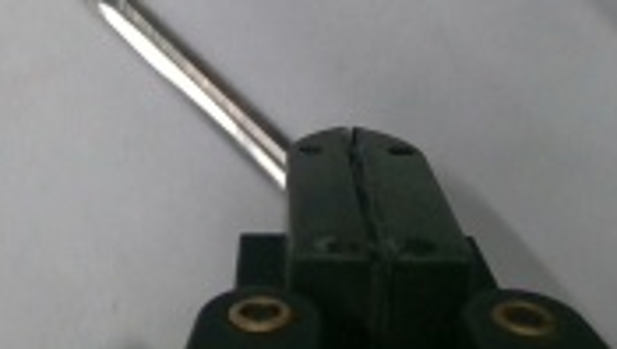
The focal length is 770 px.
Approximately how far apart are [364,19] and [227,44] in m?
0.022

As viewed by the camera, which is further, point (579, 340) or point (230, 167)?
point (230, 167)

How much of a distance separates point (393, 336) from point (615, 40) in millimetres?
71

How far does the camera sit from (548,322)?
6.9cm

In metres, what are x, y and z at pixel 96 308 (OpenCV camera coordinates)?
(-0.030, 0.019, 0.110)

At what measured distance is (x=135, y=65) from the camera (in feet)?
0.387

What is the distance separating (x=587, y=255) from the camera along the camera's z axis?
4.43 inches

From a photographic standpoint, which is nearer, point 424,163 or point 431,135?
point 424,163

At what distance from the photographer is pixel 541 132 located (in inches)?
4.59

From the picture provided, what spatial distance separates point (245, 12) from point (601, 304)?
0.224 feet

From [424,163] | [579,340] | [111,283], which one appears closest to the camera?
[579,340]

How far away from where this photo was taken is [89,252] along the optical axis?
0.111 metres

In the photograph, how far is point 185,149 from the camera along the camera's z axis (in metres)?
0.115

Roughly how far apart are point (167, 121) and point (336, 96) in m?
0.026

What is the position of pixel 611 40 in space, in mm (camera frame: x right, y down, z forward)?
(47, -21, 120)

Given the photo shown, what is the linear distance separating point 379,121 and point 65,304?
0.175 feet

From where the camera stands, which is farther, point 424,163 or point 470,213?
point 470,213

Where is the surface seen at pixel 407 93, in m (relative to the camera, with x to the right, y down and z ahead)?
(0.015, -0.012, 0.118)

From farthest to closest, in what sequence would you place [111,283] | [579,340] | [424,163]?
[111,283]
[424,163]
[579,340]

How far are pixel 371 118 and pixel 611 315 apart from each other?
0.144 ft

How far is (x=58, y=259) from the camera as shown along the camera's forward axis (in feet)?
0.365

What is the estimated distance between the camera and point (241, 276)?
83 millimetres

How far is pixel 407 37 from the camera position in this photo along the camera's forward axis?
12.0cm
